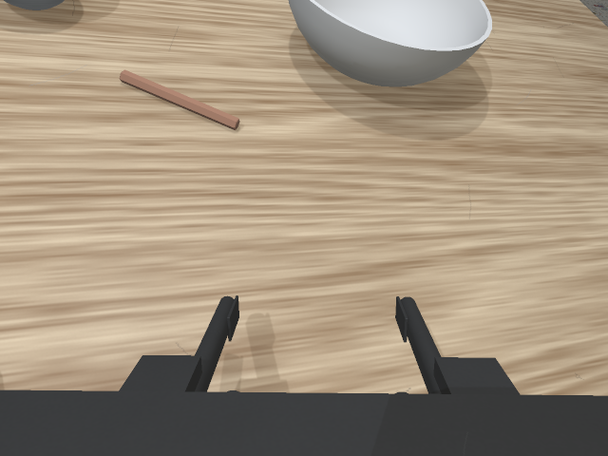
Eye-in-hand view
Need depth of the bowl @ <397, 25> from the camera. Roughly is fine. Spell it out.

fifteen inches

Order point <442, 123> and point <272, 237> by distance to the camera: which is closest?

point <272, 237>

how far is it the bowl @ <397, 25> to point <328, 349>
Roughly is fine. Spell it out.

eleven inches

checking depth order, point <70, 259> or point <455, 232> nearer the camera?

point <70, 259>

